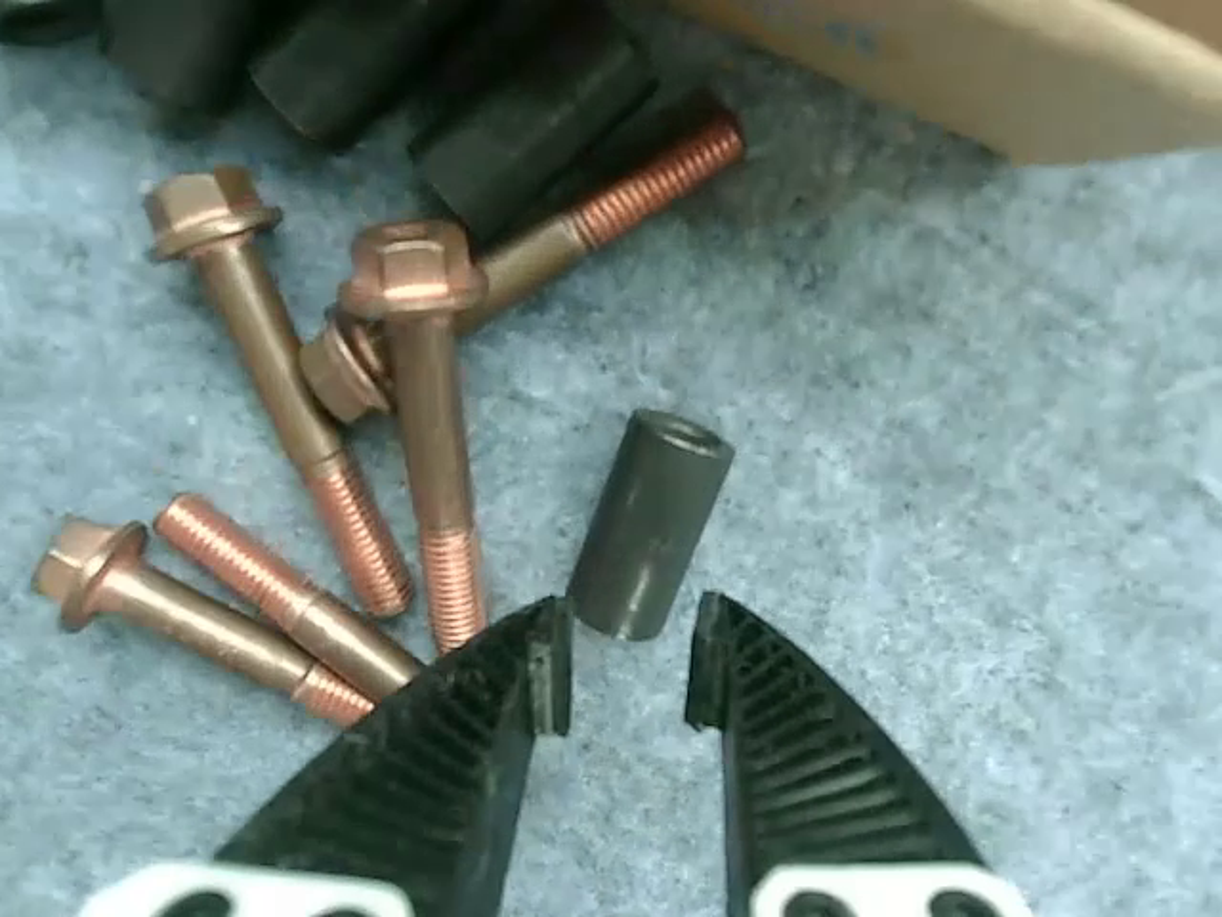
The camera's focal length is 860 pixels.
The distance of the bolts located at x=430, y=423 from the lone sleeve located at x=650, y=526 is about 3.7 centimeters.
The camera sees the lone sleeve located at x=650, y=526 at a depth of 13.4 centimeters.
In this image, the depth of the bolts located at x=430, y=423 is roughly 12.9 centimeters.
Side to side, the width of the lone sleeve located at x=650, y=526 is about 1.7 centimeters.
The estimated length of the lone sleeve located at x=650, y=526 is 3.7 centimeters.
